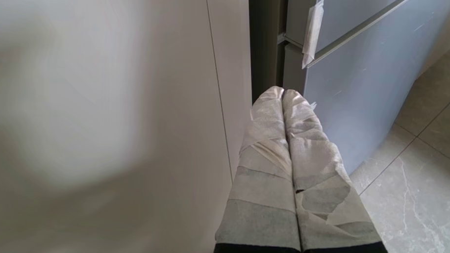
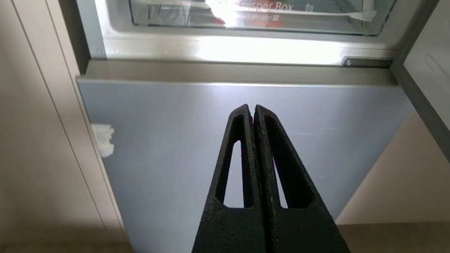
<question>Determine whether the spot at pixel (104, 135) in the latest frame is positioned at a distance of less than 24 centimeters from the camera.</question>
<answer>no</answer>
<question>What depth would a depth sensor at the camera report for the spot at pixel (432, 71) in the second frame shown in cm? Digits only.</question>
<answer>46.8</answer>
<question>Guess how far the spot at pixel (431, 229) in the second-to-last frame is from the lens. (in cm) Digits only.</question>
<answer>104.9</answer>
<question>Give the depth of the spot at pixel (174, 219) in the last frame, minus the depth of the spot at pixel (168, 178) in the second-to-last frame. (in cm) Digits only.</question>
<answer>28.1</answer>
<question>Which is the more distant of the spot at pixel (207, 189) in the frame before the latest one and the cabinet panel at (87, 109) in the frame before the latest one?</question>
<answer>spot at pixel (207, 189) in the frame before the latest one</answer>
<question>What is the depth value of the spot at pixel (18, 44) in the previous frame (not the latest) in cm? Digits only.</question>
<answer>28.1</answer>
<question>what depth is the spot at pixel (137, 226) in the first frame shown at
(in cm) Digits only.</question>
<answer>57.9</answer>
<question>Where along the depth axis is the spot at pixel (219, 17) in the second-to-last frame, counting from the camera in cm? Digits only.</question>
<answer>40.2</answer>
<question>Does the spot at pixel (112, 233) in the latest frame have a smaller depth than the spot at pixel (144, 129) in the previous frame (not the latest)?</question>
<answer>no</answer>
